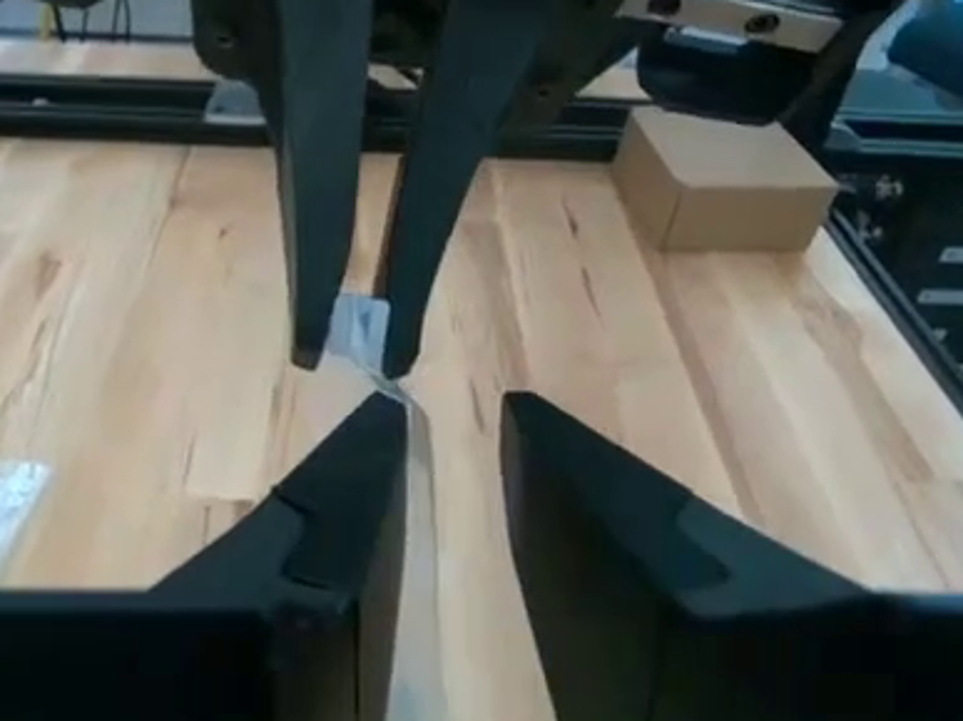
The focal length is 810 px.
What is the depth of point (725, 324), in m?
0.473
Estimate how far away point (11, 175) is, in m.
0.568
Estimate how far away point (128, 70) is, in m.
0.685
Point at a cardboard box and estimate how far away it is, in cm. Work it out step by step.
Location: (727, 175)
Edges: (614, 171), (830, 204)
Span in the image = sqrt((830 - 614)^2 + (204 - 171)^2) = 219 px
Physical span: about 14.1 cm
Depth = focal length * physical span / span in the image = 810 * 14.1 / 219 = 52.2 cm
